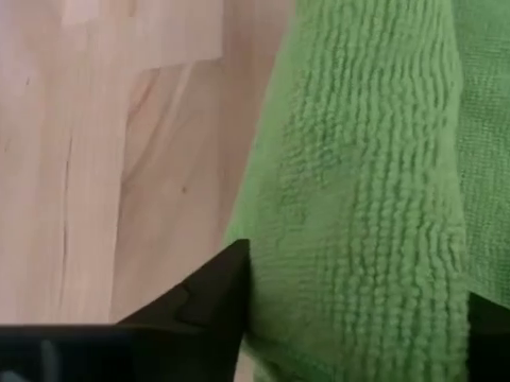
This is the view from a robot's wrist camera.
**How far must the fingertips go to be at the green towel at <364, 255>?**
Distance is 41 millimetres.

